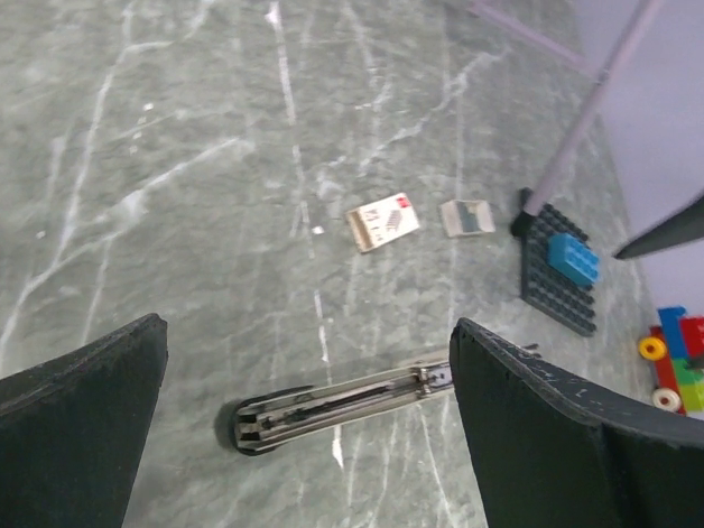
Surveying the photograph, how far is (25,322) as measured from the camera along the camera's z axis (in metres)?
0.20

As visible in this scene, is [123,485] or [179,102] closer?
[123,485]

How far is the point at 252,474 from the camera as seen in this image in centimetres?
25.5

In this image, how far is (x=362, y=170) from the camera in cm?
37.2

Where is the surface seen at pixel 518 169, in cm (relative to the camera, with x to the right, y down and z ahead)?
(18.2, -10.3, 54.0)

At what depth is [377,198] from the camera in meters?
0.37

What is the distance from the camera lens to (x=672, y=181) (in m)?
0.73

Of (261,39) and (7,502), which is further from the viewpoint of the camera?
(261,39)

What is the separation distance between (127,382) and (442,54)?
0.47m

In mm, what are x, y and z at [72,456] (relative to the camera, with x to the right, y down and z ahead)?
(-54, 37, 90)

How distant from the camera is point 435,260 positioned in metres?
0.40

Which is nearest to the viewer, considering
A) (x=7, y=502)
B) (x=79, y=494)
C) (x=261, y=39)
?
(x=7, y=502)

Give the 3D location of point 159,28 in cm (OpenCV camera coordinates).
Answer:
(-11.6, -14.2, 28.5)

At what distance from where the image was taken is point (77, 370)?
0.09 meters

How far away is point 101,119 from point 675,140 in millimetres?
776

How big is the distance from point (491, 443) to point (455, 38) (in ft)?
1.65

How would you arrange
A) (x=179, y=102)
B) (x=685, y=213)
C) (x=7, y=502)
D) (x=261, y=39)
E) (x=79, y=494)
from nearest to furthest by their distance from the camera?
(x=7, y=502), (x=79, y=494), (x=685, y=213), (x=179, y=102), (x=261, y=39)

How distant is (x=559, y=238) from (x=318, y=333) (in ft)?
1.04

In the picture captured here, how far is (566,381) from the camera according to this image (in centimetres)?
9.6

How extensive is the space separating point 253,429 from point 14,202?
154 millimetres

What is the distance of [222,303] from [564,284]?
38.8 centimetres

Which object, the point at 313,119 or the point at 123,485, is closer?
the point at 123,485

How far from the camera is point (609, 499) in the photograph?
0.07m
